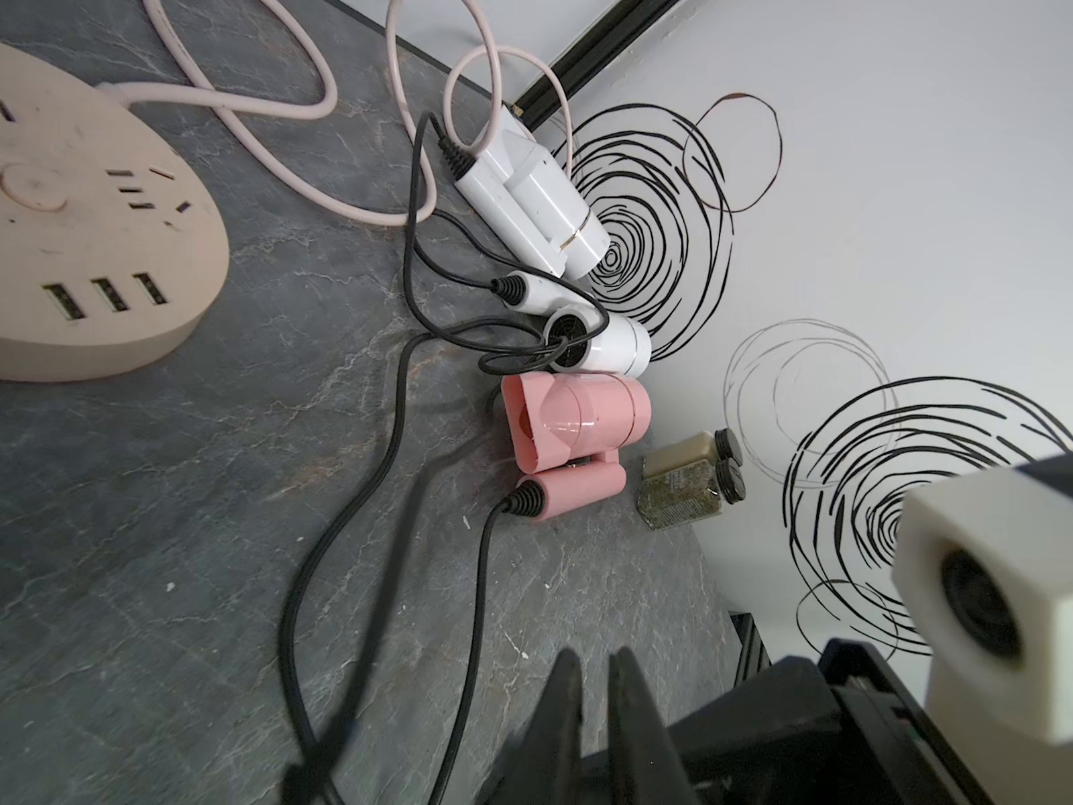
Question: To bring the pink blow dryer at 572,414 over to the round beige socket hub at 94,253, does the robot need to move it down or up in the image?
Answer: Up.

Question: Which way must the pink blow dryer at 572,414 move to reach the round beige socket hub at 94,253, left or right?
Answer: Left.

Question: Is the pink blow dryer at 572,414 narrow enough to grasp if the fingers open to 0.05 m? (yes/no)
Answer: No.

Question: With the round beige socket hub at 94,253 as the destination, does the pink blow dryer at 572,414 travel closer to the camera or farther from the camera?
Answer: Closer.

